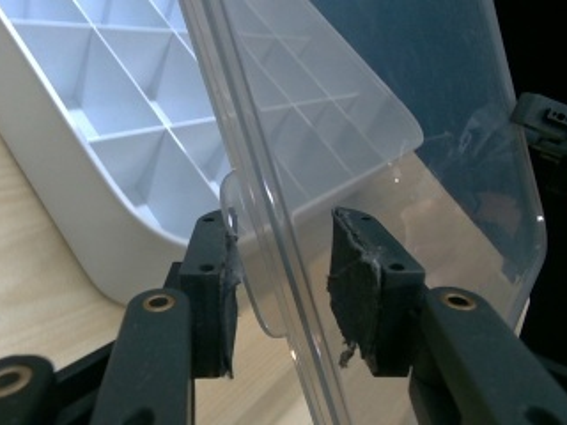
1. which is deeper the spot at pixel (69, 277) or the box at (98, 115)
The box at (98, 115)
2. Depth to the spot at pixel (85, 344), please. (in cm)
17 cm
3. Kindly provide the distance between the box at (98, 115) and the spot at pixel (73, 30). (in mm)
50 mm
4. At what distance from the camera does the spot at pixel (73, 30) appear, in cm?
20 cm
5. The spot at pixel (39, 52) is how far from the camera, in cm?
20 cm
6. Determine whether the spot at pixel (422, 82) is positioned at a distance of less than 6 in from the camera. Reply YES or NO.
NO
